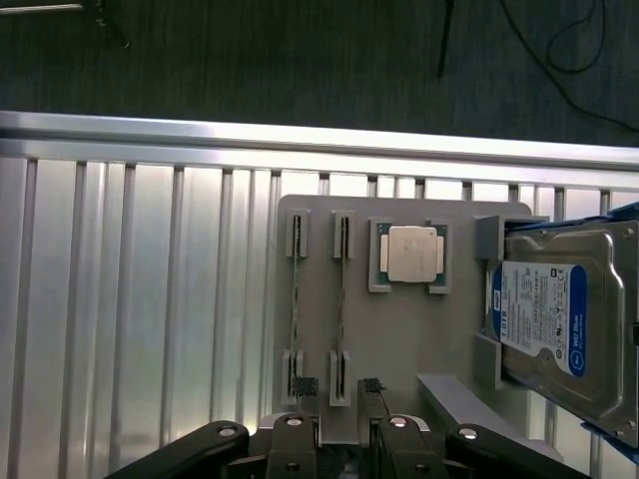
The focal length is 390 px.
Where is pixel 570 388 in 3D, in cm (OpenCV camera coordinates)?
(13.6, 7.8, 21.0)

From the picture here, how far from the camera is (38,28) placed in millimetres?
1147

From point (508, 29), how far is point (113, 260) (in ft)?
4.486

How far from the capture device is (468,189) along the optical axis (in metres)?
0.331

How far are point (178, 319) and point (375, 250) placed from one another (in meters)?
0.169

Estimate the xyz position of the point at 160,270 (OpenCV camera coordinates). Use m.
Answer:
(-0.129, 0.022, 0.318)

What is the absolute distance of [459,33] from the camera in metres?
1.210

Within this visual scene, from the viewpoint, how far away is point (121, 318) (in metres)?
0.316

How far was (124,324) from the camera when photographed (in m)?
0.316

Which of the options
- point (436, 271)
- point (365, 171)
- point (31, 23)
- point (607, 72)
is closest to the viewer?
point (436, 271)

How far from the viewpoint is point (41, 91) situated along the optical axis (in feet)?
3.732

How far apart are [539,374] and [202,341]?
0.243m

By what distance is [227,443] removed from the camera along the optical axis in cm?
9.5

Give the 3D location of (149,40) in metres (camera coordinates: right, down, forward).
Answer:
(-0.505, -0.608, 1.160)

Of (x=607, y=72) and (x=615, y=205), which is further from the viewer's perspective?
(x=607, y=72)

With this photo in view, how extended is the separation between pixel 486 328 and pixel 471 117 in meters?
1.056

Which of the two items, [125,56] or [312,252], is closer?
[312,252]

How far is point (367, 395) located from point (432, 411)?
0.215 m

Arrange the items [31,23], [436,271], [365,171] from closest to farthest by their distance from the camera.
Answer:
[436,271] → [365,171] → [31,23]

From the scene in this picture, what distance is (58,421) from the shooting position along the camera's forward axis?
0.313 metres

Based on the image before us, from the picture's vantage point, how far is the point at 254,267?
322 mm

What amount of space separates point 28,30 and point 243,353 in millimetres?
1351

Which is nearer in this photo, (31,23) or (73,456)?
(73,456)
